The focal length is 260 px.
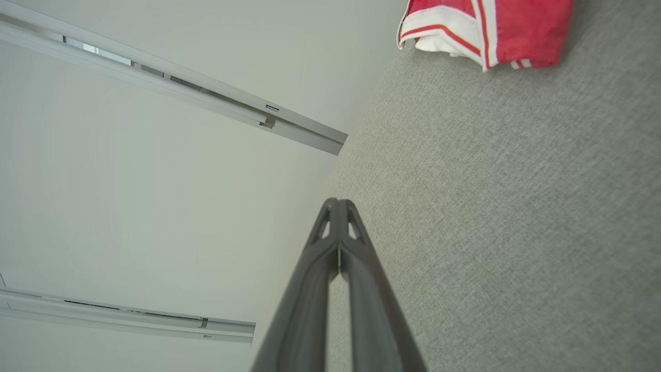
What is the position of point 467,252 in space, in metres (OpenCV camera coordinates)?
(0.083, 0.041, 0.154)

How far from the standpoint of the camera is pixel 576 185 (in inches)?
4.48

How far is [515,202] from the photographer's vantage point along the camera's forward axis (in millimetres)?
136

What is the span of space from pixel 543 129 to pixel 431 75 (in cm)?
12.8

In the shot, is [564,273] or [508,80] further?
[508,80]

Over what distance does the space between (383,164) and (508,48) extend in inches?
5.70

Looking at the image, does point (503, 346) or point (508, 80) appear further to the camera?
point (508, 80)

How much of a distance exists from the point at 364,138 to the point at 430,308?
0.722ft

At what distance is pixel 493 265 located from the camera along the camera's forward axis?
5.45 inches

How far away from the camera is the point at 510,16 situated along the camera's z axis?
0.133 meters

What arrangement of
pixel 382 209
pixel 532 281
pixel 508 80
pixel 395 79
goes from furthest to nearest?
pixel 395 79 → pixel 382 209 → pixel 508 80 → pixel 532 281

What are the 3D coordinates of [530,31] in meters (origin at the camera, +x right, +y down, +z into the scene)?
(0.103, -0.079, 0.127)

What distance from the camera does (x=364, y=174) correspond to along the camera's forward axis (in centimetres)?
29.7

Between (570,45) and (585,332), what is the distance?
0.142 metres

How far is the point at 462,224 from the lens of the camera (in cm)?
16.2

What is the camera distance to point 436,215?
0.183 m

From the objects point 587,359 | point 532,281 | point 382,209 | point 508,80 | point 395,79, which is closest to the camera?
point 587,359

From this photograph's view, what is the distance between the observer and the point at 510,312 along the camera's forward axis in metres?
0.125

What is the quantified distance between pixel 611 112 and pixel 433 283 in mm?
129

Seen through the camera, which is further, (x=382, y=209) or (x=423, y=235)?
(x=382, y=209)

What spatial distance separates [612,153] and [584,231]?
1.40 inches

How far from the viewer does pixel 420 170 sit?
212 millimetres

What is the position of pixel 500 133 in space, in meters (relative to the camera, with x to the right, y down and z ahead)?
(0.105, -0.032, 0.155)
